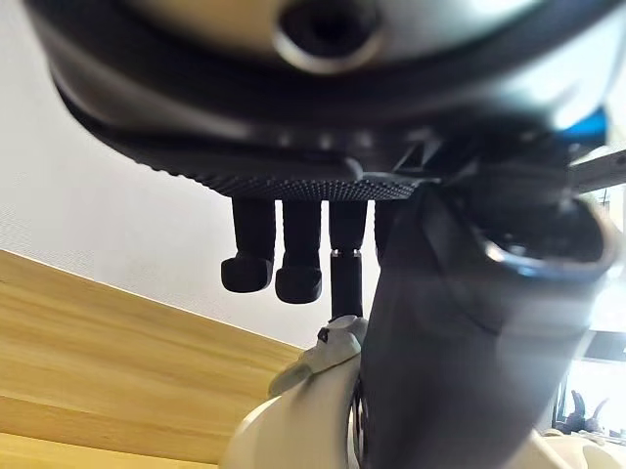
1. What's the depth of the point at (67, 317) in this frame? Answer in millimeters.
About 134 mm
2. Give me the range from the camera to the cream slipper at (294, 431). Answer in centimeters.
About 7.3 cm
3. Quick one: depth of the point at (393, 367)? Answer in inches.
About 2.4 in
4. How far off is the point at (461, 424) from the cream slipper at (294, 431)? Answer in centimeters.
About 4.0 cm
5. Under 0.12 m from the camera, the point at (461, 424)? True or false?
True
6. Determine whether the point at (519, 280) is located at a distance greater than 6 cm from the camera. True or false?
False
